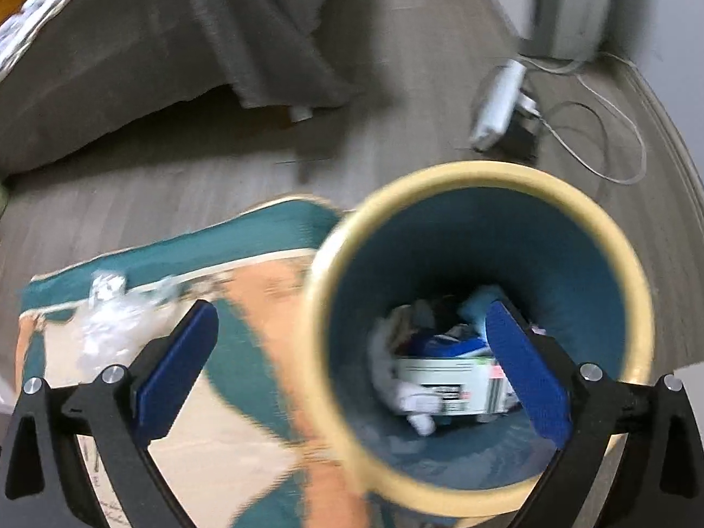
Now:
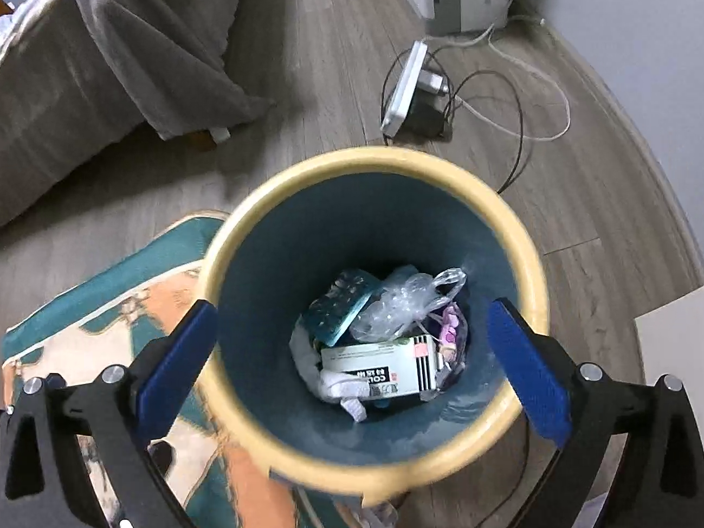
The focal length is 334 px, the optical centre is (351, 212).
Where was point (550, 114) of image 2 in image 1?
[626, 156]
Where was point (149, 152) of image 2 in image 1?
[218, 117]
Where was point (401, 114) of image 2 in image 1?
[498, 130]
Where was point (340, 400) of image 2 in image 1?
[409, 414]
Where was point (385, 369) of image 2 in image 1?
[458, 386]
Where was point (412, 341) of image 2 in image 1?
[491, 361]
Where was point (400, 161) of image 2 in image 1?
[540, 184]
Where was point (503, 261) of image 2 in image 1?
[615, 298]
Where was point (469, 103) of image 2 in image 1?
[556, 131]
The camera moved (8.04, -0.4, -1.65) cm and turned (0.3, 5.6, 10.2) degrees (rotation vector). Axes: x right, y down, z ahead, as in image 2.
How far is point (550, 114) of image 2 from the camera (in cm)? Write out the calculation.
In image 1: (626, 156)
Lens distortion: too large to triangulate
Depth ~ 57.5 cm
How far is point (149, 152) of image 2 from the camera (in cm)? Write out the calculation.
In image 1: (218, 117)
Lens distortion: too large to triangulate
Depth ~ 75.4 cm
